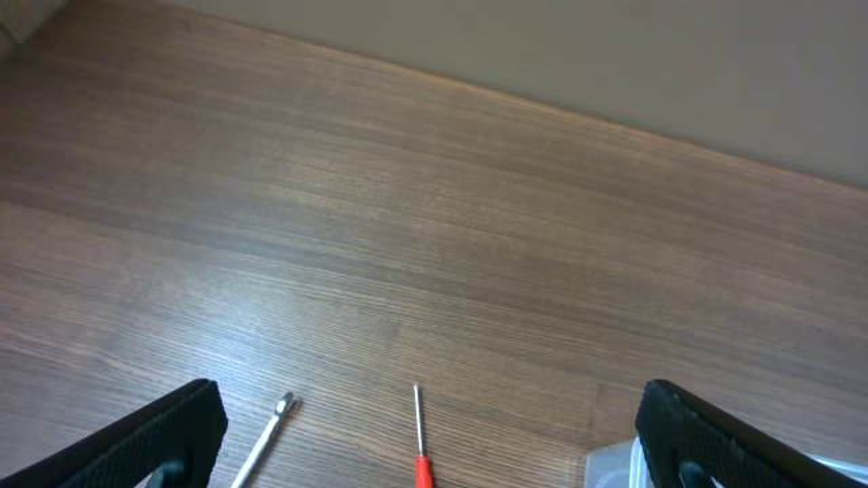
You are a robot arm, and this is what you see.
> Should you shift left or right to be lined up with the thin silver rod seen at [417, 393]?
Left
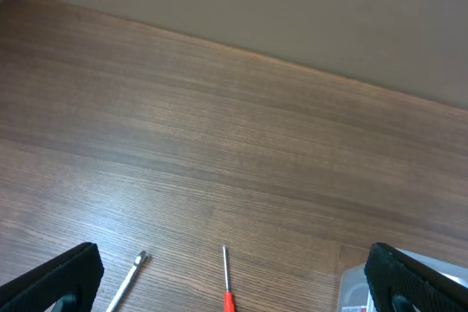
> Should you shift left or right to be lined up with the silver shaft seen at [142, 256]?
Left
